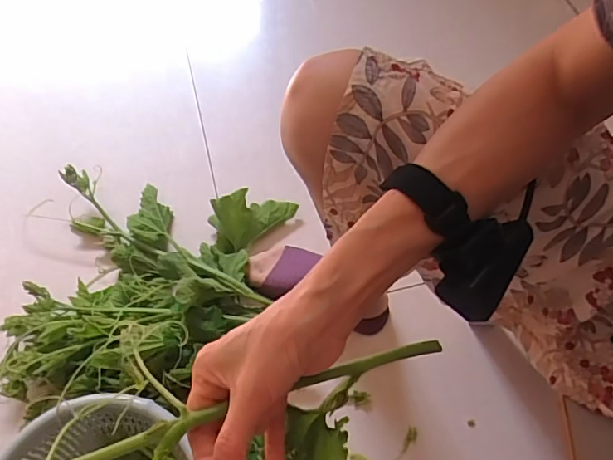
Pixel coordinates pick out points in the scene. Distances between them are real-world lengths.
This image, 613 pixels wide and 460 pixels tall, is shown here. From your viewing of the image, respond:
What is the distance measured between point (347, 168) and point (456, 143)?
0.09 metres

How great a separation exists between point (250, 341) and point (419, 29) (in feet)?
4.90

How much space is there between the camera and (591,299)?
1.432ft

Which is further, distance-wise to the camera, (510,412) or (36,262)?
(36,262)

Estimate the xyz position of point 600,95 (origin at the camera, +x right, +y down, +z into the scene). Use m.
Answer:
(0.181, -0.083, 0.324)

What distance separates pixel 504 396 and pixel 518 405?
0.02 m

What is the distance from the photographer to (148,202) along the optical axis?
0.86 meters

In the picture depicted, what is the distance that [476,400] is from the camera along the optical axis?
0.73 m

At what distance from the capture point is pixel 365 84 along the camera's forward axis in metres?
0.36

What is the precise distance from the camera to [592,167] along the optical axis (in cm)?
39.2

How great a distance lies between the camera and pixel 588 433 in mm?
475

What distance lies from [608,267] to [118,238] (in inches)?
27.53

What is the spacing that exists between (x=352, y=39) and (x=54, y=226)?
1.00 meters

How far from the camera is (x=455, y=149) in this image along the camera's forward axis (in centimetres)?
33.0

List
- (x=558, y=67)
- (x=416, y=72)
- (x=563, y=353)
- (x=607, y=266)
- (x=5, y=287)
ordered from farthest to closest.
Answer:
(x=5, y=287), (x=563, y=353), (x=607, y=266), (x=416, y=72), (x=558, y=67)

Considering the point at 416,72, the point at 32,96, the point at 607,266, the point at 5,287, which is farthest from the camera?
the point at 32,96

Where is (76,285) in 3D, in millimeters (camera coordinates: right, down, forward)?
(-388, 93, 825)

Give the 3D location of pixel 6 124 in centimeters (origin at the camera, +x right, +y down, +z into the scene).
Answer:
(-61.0, -21.5, 98.5)

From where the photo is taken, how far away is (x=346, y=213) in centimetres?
44.2

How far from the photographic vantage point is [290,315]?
0.953 ft

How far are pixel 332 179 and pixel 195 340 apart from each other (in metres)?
0.36

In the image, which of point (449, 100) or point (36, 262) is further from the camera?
point (36, 262)
